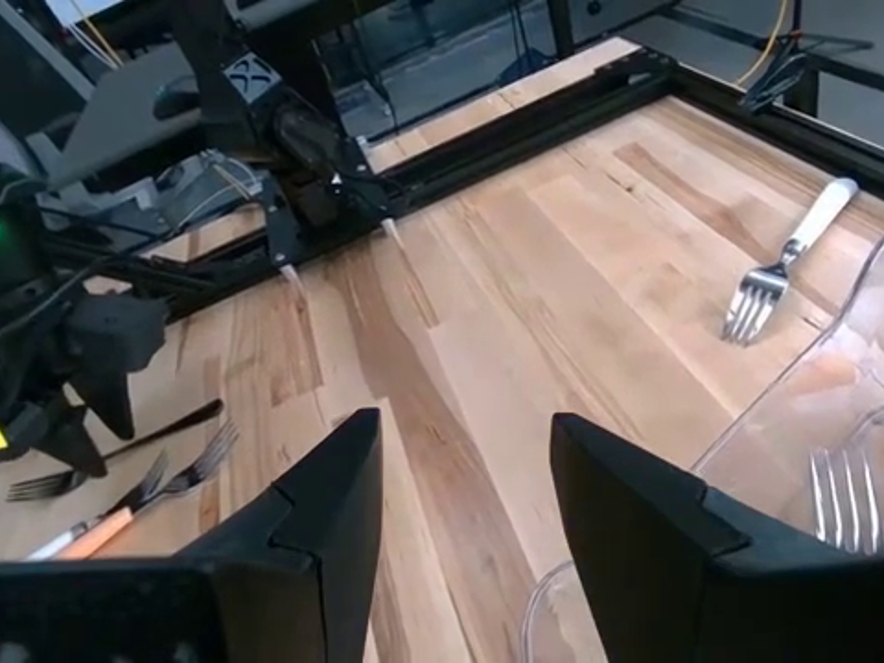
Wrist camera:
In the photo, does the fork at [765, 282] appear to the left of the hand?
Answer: nope
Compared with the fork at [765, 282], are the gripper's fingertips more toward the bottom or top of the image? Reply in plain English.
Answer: The gripper's fingertips are closer to the bottom edge than the fork at [765, 282].
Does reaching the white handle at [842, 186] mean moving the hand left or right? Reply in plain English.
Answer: Relative to the end effector, the white handle at [842, 186] falls on the right.
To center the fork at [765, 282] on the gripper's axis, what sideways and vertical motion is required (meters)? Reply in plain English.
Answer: The sideways and vertical offset from the gripper's axis to the fork at [765, 282] is 0.202 meters right and 0.047 meters down.
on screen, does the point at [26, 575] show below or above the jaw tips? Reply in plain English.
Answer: In the camera image, the point at [26, 575] is below the jaw tips.
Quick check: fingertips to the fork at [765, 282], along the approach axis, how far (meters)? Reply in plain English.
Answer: Only counting the approach direction, the fork at [765, 282] is forward of the fingertip plane by 0.264 meters.
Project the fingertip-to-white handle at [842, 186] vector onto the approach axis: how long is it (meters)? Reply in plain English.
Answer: Projected onto the approach axis, the distance from the fingertips to the white handle at [842, 186] comes to 0.325 meters.
